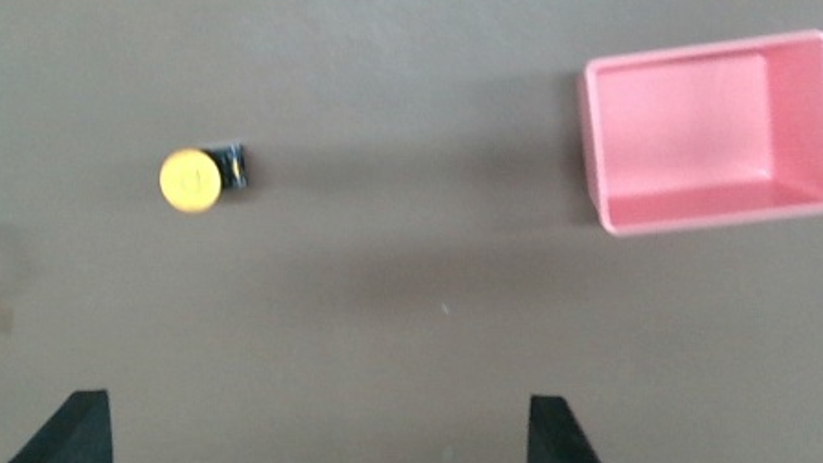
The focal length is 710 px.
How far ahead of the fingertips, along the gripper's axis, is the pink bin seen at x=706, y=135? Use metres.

0.339m

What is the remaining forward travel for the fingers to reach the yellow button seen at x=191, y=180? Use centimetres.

29.5cm

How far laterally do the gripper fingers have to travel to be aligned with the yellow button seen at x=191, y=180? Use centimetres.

10.3cm to the left

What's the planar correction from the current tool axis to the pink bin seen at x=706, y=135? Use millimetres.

248mm to the right, 35mm up

